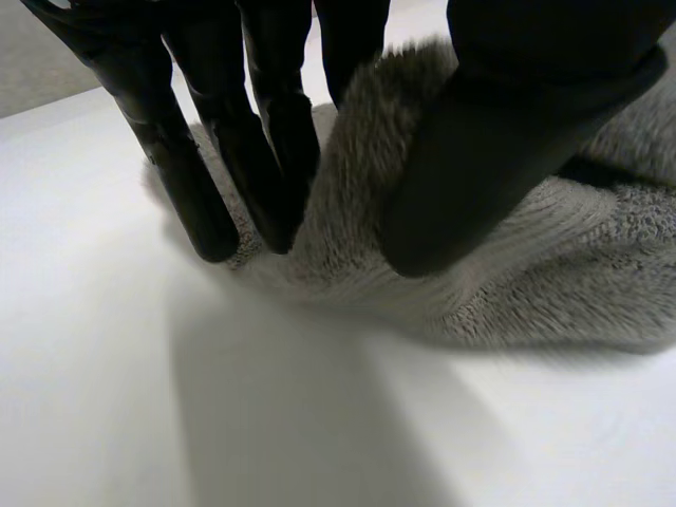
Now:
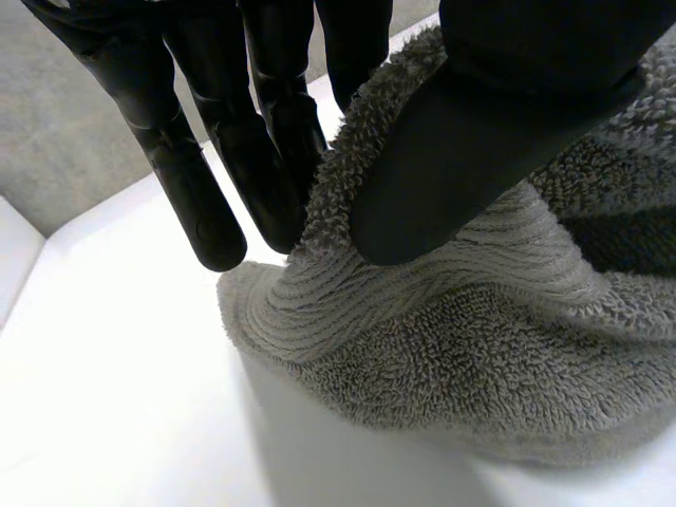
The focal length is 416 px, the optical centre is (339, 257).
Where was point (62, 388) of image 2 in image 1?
out of view
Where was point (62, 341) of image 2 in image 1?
out of view
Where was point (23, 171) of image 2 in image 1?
out of view
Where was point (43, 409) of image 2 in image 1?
out of view
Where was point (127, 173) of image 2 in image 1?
[27, 94]
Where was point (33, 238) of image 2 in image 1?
out of view
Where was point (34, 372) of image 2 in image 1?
out of view
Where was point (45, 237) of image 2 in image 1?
out of view
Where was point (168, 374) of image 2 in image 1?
out of view
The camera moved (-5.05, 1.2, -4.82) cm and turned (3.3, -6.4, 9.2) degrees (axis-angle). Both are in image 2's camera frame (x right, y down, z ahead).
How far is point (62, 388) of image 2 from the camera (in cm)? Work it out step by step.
Same point in image 1: out of view, so can't triangulate
Estimated depth: about 31.7 cm
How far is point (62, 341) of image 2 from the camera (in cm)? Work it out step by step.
Same point in image 1: out of view, so can't triangulate
Estimated depth: about 37.4 cm
